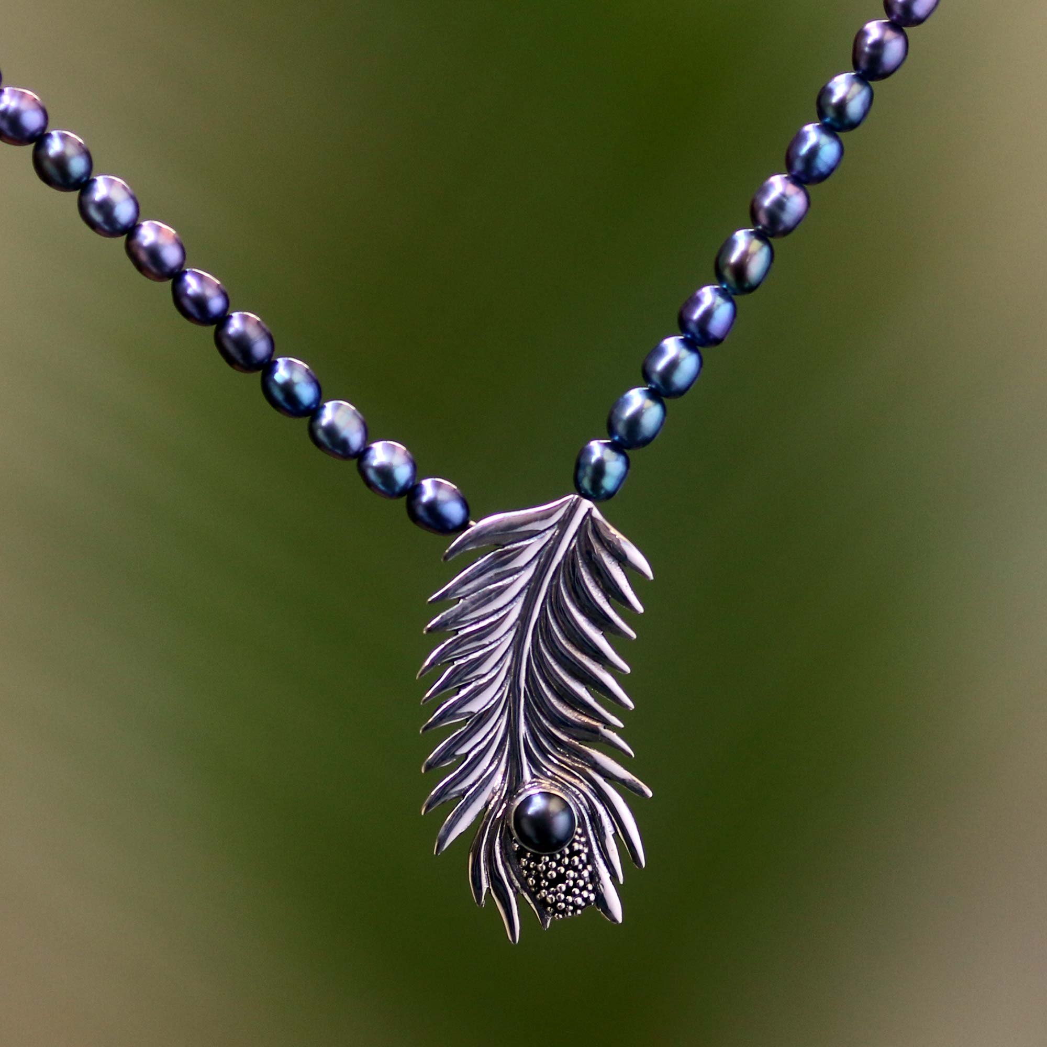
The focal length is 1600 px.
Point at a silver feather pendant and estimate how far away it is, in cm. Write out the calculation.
Position in the image: (535, 709)
Opposite edges: (535, 511), (544, 925)
Size in the image = √((544 − 535)² + (925 − 511)²) = 414 px
Actual size ≈ 4.8 cm
Depth = focal length × actual size / size in the image = 1600 × 4.8 / 414 = 18.6 cm
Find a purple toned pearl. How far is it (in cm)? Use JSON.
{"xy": [437, 507], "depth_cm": 18.3}
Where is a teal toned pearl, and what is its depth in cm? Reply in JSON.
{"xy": [744, 260], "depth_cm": 18.5}
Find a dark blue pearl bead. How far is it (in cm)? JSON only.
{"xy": [543, 822], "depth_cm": 18.1}
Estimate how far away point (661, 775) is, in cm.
20.0
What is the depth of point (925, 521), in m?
0.205
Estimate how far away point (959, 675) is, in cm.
20.6
